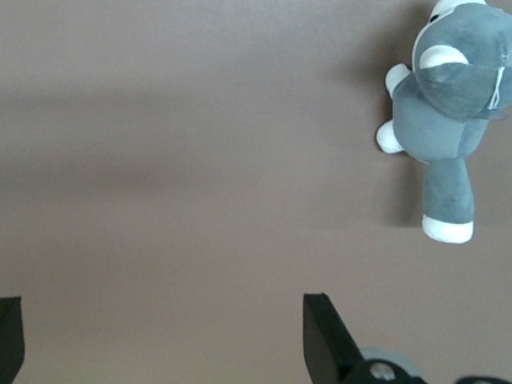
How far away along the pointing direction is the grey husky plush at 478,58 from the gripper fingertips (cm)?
The grey husky plush at 478,58 is 28.8 cm ahead.
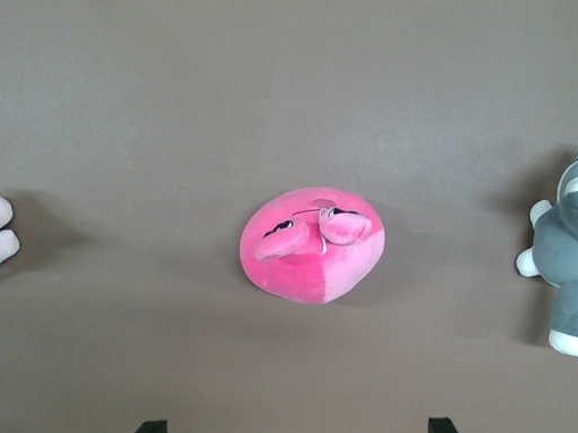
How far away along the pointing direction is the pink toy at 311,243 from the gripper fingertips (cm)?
The pink toy at 311,243 is 32.7 cm ahead.
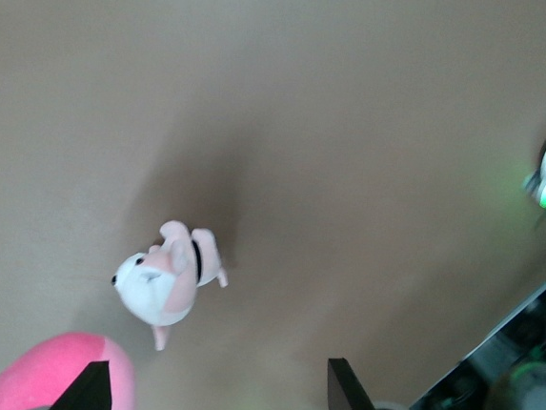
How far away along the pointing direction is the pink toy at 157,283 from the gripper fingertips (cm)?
The pink toy at 157,283 is 31.1 cm ahead.
